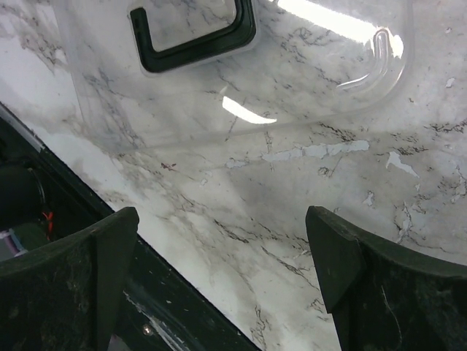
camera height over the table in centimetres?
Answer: approx. 17.5 cm
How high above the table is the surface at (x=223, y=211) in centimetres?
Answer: approx. 0.0 cm
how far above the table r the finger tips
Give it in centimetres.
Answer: approx. 5.1 cm
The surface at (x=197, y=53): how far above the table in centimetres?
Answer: approx. 2.4 cm
